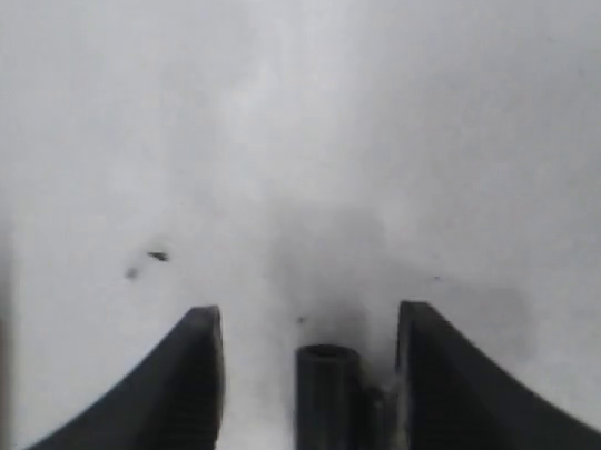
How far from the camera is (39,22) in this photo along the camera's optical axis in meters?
0.158

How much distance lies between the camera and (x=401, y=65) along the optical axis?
0.148 metres

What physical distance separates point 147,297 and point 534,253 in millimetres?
107

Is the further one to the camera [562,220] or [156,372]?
[562,220]

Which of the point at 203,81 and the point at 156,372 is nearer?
the point at 156,372

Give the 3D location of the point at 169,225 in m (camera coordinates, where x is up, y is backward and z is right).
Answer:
(0.000, -0.157, -0.037)

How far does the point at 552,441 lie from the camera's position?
2.72 inches

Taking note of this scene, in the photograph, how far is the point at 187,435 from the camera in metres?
0.091

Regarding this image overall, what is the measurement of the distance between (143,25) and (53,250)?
2.76 inches

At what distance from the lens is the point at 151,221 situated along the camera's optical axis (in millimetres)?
158

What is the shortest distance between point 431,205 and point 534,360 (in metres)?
0.049

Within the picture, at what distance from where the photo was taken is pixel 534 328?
14.8 centimetres

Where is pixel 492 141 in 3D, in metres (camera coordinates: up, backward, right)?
(0.022, -0.146, 0.051)

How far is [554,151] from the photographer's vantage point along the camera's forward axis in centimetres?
14.5

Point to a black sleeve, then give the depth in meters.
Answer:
[329, 408], 0.140 meters

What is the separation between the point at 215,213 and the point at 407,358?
0.234ft

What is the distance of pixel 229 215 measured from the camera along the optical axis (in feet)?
0.508
